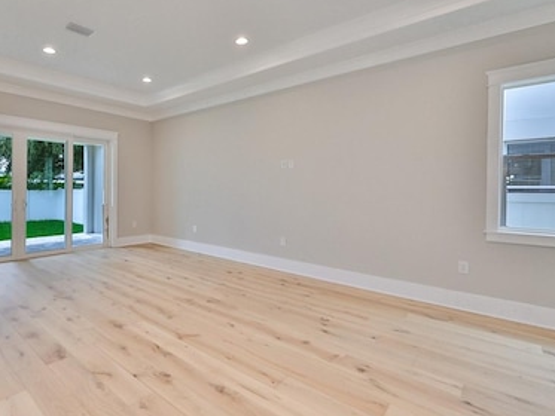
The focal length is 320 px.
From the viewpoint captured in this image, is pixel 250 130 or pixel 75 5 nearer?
pixel 75 5

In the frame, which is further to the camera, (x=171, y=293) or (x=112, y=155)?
(x=112, y=155)

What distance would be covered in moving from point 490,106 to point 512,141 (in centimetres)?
41

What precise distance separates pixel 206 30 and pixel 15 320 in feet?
11.7

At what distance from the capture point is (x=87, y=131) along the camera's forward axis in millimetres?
5344

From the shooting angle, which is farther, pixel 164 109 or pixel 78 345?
pixel 164 109

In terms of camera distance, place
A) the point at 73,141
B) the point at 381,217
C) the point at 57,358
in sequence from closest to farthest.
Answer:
the point at 57,358 → the point at 381,217 → the point at 73,141

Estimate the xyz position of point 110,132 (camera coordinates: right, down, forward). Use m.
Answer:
(-3.33, -1.48, 5.76)

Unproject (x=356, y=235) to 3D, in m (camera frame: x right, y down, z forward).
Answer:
(0.89, 0.34, 4.41)

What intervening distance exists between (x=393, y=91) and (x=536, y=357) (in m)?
2.81

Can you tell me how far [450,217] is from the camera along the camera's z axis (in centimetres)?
392

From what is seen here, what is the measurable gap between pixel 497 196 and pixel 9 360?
4.43 metres

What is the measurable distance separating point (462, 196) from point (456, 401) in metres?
2.27

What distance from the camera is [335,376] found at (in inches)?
88.4

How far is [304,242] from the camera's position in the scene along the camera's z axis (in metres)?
4.80

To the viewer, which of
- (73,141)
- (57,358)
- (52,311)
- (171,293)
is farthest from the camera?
(73,141)

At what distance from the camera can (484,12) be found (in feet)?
11.2

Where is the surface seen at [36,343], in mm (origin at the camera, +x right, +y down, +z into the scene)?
(-1840, 1041, 2136)

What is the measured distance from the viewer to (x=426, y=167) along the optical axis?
401 cm

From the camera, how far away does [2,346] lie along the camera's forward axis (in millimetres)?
2034

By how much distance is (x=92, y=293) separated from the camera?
3335mm

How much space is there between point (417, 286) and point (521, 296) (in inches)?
32.8

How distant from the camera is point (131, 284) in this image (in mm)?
3754
